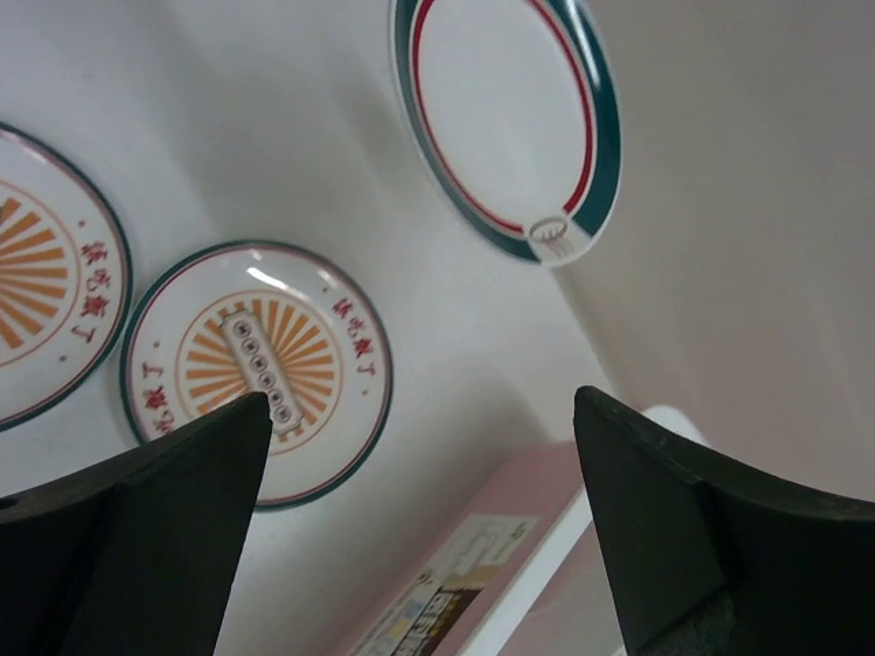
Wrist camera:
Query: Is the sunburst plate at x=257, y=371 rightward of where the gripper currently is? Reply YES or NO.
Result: NO
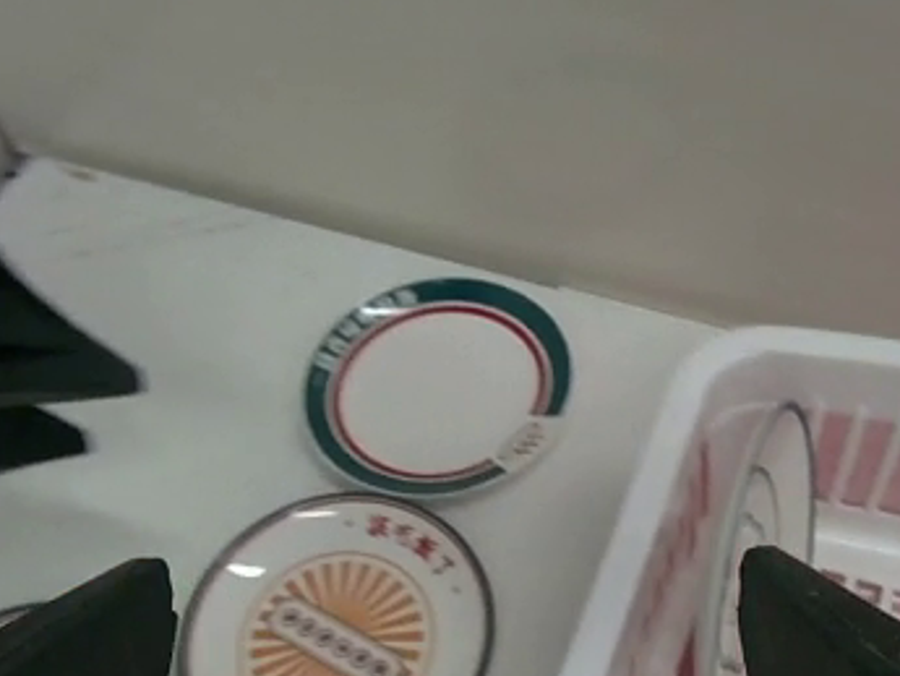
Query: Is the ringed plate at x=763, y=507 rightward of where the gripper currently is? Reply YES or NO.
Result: YES
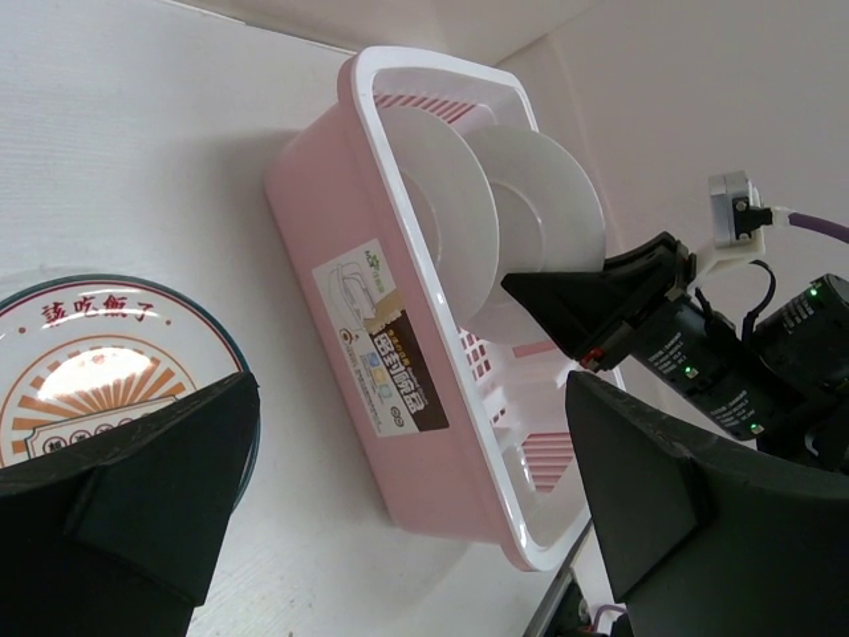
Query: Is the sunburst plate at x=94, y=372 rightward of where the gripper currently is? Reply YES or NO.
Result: NO
